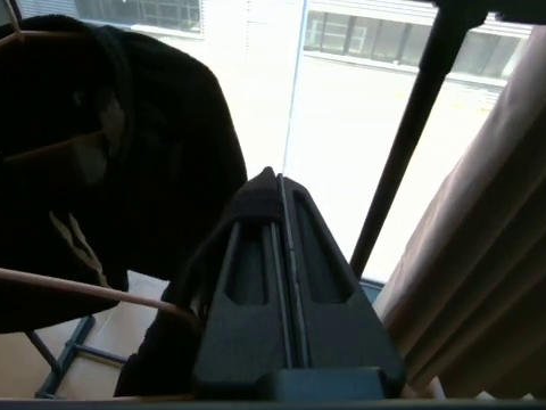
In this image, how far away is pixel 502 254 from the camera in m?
0.753

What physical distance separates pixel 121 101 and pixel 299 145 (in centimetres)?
73.6

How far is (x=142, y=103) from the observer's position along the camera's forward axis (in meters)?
0.448

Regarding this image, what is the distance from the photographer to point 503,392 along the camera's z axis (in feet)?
3.717

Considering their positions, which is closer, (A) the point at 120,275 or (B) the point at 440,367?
(A) the point at 120,275

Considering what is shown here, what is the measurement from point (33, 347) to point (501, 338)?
4.694ft

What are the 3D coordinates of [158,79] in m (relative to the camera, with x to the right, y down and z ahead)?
(-0.138, -0.153, 0.440)

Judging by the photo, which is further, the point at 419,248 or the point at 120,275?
the point at 419,248

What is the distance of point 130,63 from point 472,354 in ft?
3.554

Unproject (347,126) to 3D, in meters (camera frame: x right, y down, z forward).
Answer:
(0.202, -0.212, 1.021)

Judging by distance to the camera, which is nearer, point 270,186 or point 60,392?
point 270,186

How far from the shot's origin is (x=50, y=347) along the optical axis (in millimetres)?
1227

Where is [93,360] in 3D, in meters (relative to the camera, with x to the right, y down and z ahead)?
(-0.608, 0.528, 1.217)

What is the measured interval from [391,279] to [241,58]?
0.713 meters

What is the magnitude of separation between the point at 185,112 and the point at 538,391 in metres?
1.288

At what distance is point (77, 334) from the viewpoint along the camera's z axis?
1.247 m

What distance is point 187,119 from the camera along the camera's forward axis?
19.67 inches

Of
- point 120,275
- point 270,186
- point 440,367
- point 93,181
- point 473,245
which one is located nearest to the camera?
point 270,186

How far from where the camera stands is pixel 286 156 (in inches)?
45.64

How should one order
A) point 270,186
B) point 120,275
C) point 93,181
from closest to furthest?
point 270,186 < point 93,181 < point 120,275

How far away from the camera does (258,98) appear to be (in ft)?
3.421

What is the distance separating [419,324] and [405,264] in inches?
7.40

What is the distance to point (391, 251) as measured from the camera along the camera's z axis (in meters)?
1.325
